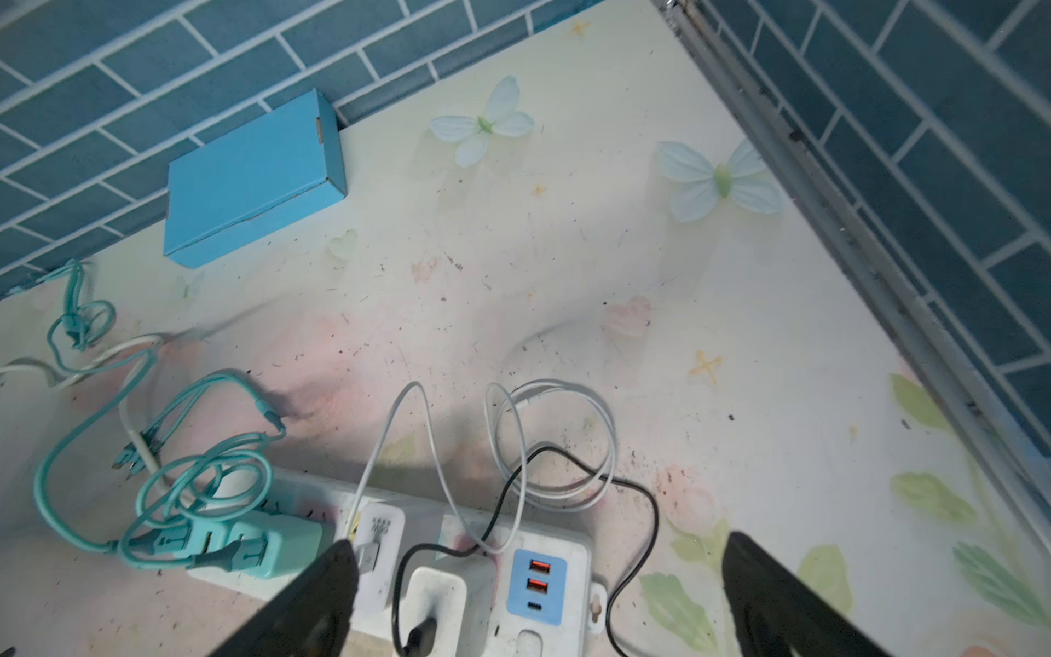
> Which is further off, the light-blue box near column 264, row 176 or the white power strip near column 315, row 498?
The light-blue box lies farther out.
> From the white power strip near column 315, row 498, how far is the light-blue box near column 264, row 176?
The distance is about 330 mm.
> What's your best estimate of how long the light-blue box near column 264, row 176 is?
Maybe 210 mm.
